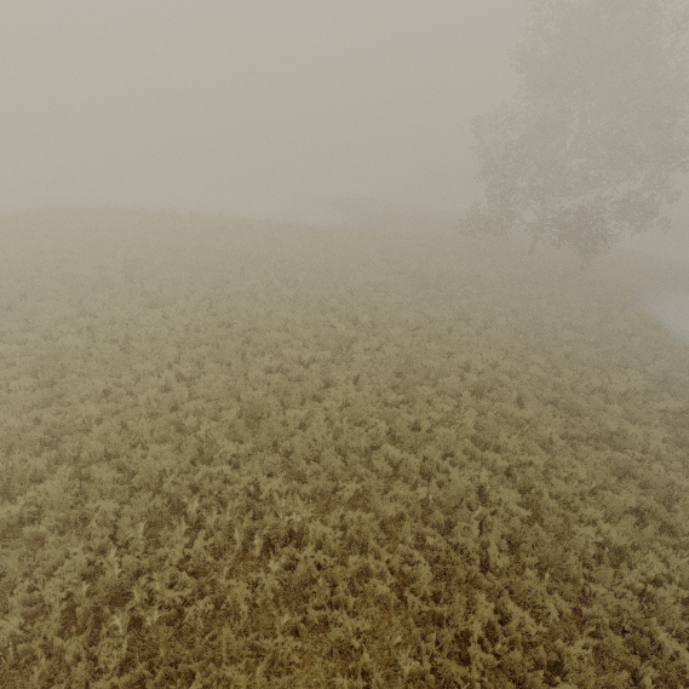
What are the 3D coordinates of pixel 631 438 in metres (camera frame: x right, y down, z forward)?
(8.43, 2.77, 11.50)

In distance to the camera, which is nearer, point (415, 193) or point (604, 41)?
point (604, 41)

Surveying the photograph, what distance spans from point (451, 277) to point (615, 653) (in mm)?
19306

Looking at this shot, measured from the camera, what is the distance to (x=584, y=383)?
1492 centimetres

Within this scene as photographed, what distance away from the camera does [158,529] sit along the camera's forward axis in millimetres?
7686

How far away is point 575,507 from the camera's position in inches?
383

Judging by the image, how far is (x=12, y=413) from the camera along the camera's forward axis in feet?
30.8

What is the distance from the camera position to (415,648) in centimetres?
658

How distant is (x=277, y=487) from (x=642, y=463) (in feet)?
33.6

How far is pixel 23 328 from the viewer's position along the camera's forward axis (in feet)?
42.1

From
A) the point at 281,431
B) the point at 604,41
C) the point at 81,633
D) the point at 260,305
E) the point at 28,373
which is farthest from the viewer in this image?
the point at 604,41

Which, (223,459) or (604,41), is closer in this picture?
(223,459)

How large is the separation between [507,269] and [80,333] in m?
26.3

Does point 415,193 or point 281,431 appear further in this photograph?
point 415,193

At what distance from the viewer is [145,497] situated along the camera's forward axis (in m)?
7.91

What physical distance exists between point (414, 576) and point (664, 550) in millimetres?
5909

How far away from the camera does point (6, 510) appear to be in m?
7.11

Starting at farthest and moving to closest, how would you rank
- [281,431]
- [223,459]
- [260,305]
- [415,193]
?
[415,193], [260,305], [281,431], [223,459]

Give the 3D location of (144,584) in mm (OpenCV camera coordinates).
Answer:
(-3294, 3946, 6420)

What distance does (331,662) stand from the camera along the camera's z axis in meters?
5.95

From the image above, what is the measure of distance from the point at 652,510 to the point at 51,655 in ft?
41.2
